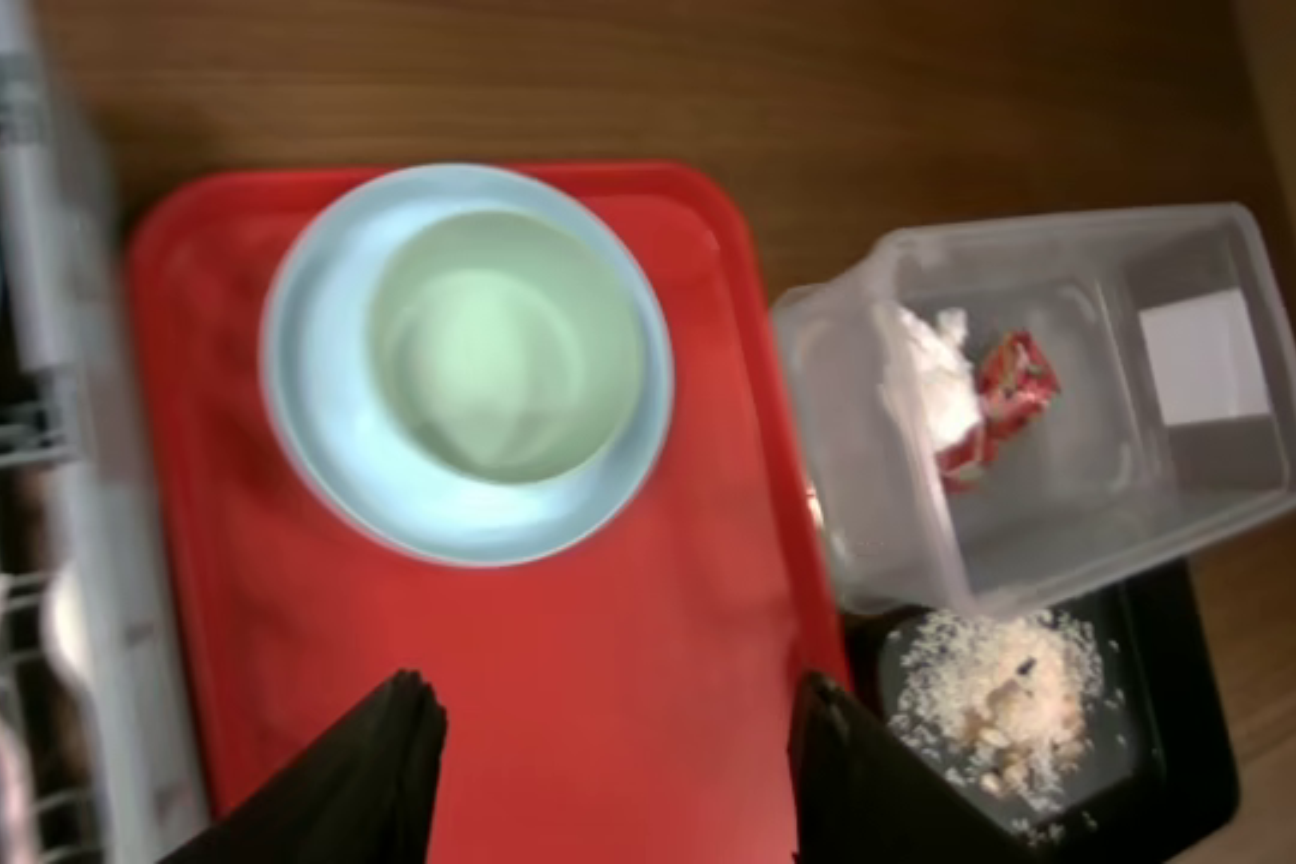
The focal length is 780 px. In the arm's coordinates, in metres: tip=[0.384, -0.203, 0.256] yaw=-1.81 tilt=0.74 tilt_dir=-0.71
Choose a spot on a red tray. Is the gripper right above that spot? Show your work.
Red tray: pixel (610, 656)
Going straight down, the gripper lands at: (374, 618)
Offset right in the picture ≈ 0.110 m
Offset up in the picture ≈ -0.018 m
Picture right, in the arm's axes = (cos(yaw), sin(yaw)) = (cos(-1.81), sin(-1.81)) = (-0.237, -0.972)
Picture up, in the arm's axes = (-sin(yaw), cos(yaw)) = (0.972, -0.237)
Move = offset right * picture right + offset up * picture up = 0.110 * (-0.237, -0.972) + (-0.018) * (0.972, -0.237) = (-0.044, -0.103) m
Target = tip + move = (0.384, -0.203) + (-0.044, -0.103) = (0.340, -0.306) m
Distance to move = sqrt((-0.044)^2 + (-0.103)^2) = 0.112 m
Lined up (within 0.02 m)? 0.112 >= 0.02, so no
